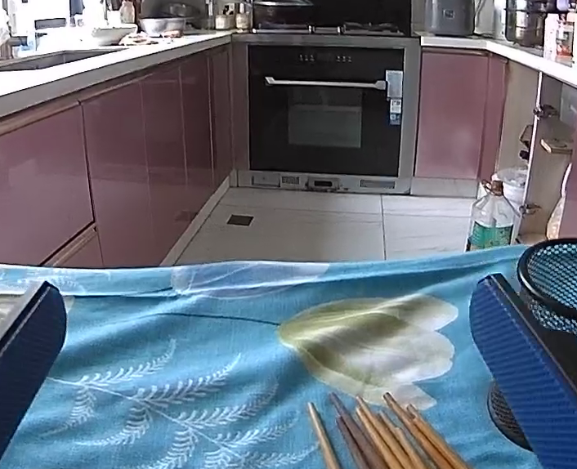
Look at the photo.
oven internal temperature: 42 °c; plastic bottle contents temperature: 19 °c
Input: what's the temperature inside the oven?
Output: the inside of the oven is at 42 °c.
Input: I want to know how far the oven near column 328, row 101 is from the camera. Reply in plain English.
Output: In this image, the depth of the oven near column 328, row 101 is roughly 2.372m.
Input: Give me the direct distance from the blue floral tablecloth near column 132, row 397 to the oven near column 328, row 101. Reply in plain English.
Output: In the real scene, the blue floral tablecloth near column 132, row 397 and the oven near column 328, row 101 are separated by 2.231m, point to point.
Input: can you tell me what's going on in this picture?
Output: two blue gripper fingers are over a table with a blue leaf-patterned cloth and some wooden sticks, with a kitchen with pink cabinets and a built-in oven behind it.
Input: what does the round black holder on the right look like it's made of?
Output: black metal mesh
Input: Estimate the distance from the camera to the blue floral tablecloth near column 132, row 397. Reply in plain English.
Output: The distance from the camera to the blue floral tablecloth near column 132, row 397 is 0.287m.
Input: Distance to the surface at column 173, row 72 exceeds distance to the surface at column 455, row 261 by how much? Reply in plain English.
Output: Relative to the camera, the surface at column 173, row 72 is deeper than the surface at column 455, row 261 by 1.204m.
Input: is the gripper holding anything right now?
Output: no, the gripper is open and there's nothing between its fingers.
